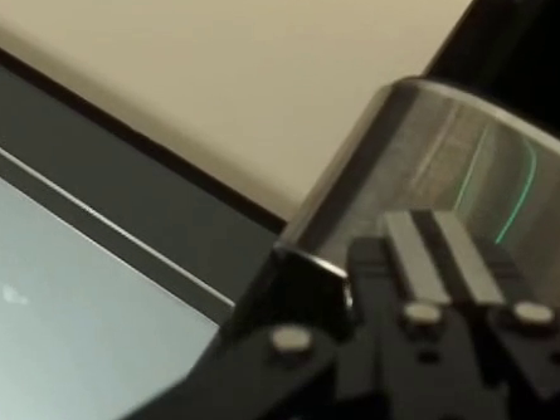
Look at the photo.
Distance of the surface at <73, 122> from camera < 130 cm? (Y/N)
Y
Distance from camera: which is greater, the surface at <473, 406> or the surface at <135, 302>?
the surface at <135, 302>
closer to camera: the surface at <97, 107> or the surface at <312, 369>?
the surface at <312, 369>
